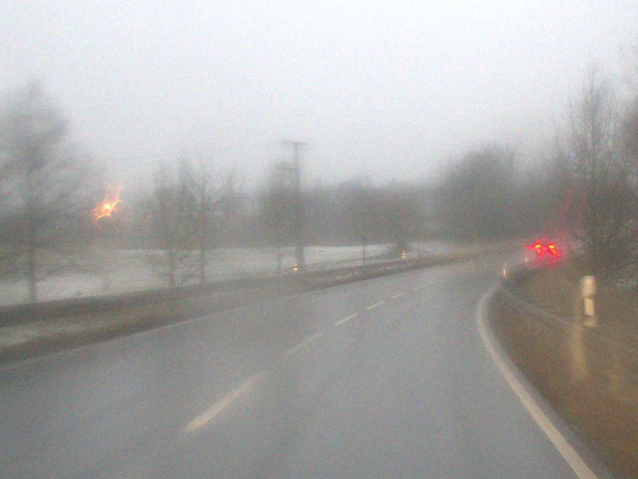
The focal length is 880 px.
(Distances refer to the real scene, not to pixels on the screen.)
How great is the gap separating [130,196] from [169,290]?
3.93 m

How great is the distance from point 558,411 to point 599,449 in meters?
2.07

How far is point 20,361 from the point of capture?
1259 cm

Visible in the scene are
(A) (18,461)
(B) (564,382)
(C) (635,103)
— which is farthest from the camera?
(C) (635,103)

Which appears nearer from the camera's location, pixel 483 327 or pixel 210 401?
pixel 210 401

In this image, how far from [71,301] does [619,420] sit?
1026 cm

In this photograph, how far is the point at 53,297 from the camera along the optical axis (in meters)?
15.0

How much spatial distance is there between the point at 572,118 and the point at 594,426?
28.4 meters

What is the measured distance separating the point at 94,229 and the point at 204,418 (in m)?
49.4

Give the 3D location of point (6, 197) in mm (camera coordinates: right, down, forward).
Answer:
(-7270, -926, 21509)

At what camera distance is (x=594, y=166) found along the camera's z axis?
34797 millimetres

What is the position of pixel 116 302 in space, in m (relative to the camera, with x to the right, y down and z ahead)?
(-3.89, 1.16, 17.51)

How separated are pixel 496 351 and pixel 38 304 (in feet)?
24.9

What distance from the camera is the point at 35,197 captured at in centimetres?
5576

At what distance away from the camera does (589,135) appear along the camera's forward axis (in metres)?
34.5

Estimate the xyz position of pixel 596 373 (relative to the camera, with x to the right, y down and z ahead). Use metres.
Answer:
(3.65, 1.68, 11.33)

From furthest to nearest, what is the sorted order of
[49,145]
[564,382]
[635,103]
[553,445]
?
[49,145]
[635,103]
[564,382]
[553,445]

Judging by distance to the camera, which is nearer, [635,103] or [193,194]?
[635,103]

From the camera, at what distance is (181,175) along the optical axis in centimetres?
3648

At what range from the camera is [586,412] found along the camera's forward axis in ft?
29.6

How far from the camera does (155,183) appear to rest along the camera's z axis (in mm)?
36080

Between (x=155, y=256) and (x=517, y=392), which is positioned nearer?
(x=517, y=392)

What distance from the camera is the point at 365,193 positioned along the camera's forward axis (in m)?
64.1
